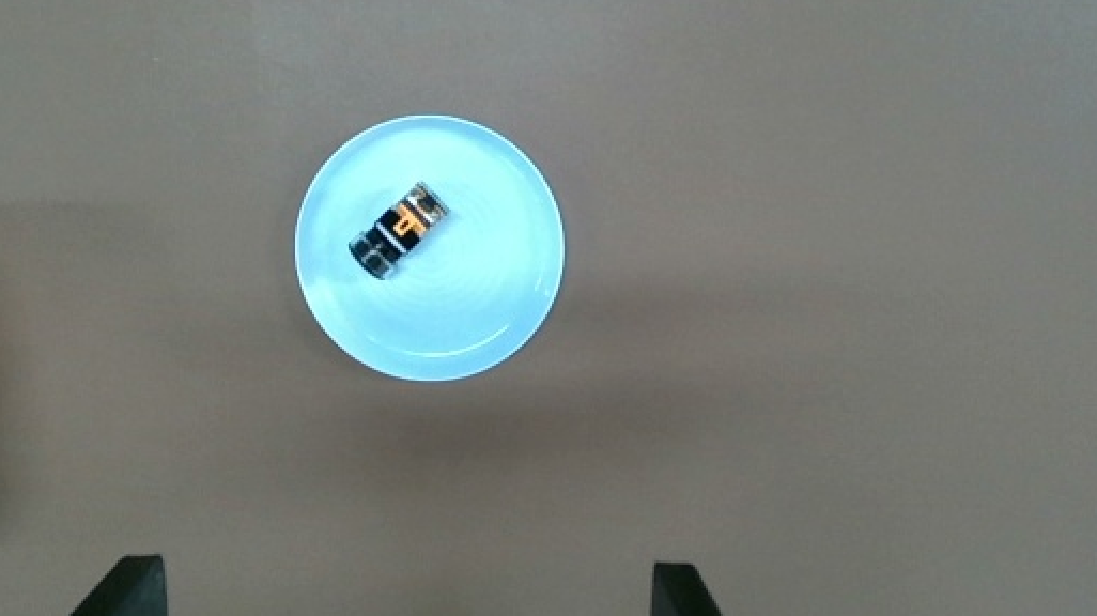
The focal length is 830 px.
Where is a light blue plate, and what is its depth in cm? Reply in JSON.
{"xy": [469, 298], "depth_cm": 58.9}
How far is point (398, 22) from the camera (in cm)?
55.7
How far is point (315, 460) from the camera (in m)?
0.614
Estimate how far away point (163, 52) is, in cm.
56.0
